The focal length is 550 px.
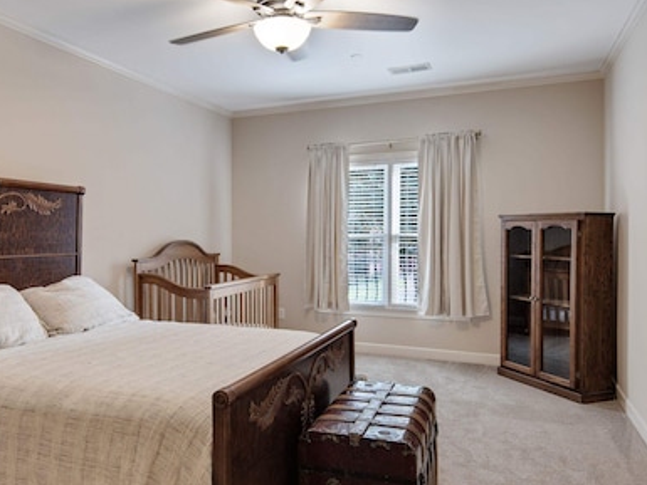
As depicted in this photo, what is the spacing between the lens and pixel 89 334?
117 inches

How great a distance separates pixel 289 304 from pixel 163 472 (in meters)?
4.34

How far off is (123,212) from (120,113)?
2.65ft

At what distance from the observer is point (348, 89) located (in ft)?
17.8

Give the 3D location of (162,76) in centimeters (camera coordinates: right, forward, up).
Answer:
(-141, 471, 144)

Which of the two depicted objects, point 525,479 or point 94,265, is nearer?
point 525,479

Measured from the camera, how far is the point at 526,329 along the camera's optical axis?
184 inches

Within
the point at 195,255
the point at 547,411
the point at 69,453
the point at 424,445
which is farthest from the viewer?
the point at 195,255

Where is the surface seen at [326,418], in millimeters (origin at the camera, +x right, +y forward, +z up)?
(9, 2138, -697)

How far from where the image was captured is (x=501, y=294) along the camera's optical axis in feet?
16.1

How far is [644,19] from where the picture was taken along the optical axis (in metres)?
3.55

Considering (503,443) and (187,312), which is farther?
(187,312)

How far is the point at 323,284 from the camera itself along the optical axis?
5767mm

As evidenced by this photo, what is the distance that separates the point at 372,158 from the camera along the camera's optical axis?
5.71 metres

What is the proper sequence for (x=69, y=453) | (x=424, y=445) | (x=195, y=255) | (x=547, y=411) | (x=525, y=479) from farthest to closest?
1. (x=195, y=255)
2. (x=547, y=411)
3. (x=525, y=479)
4. (x=424, y=445)
5. (x=69, y=453)

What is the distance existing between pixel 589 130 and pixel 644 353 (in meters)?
2.32

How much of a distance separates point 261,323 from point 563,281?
2560 millimetres

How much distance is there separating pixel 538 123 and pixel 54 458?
478cm

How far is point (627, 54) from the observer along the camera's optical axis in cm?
404

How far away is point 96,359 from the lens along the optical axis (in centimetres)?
231

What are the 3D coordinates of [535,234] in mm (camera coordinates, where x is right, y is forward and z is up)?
(1681, 4577, 59)

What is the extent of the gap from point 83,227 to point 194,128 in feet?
6.25

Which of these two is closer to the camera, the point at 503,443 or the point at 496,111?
the point at 503,443
